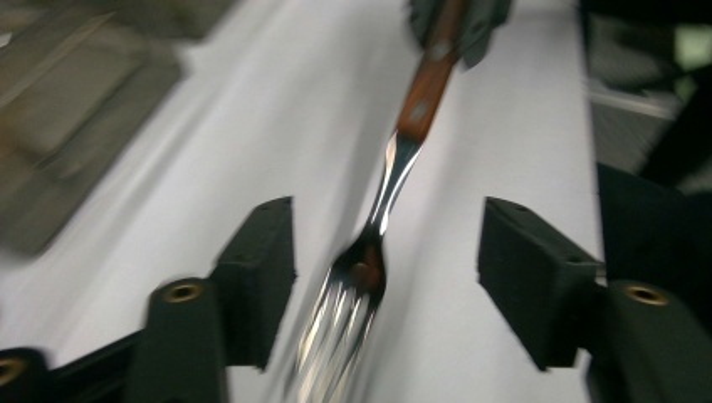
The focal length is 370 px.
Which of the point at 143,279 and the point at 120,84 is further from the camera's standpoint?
the point at 120,84

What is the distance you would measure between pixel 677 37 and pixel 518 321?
1.785 m

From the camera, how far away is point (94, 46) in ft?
0.574

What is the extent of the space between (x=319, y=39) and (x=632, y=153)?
1.160 meters

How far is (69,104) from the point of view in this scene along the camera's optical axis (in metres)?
0.169

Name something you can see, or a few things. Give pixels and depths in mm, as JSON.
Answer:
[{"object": "tines", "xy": [348, 309], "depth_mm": 164}]

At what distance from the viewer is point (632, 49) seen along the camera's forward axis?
4.252 feet

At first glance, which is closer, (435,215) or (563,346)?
(563,346)

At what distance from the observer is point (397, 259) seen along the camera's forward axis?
18.2cm

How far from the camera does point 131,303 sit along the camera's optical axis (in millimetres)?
166

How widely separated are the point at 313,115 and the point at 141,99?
0.101m

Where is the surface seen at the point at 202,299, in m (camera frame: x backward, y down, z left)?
(-0.063, 0.017, 0.027)

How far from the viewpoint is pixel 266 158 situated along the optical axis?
0.212m

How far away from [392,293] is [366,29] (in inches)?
8.13

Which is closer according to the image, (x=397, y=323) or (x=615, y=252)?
(x=397, y=323)

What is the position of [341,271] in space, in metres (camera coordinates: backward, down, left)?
(-0.172, 0.033, 0.007)

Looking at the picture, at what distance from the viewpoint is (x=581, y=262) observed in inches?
2.62

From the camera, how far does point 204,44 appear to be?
264 millimetres
